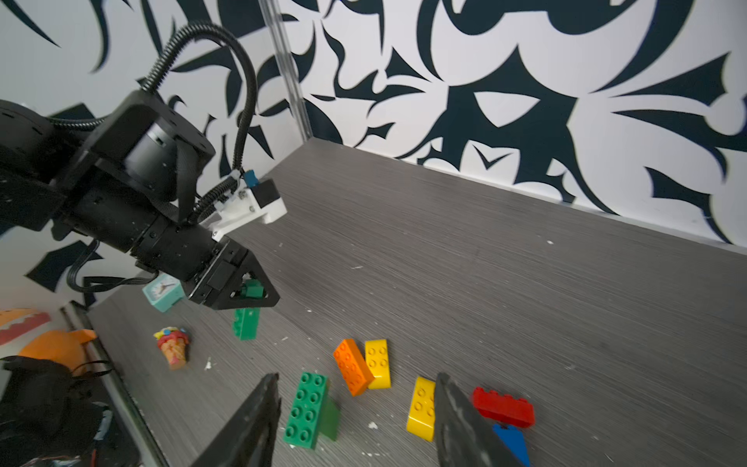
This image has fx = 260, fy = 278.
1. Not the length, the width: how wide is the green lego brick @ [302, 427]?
approx. 31 mm
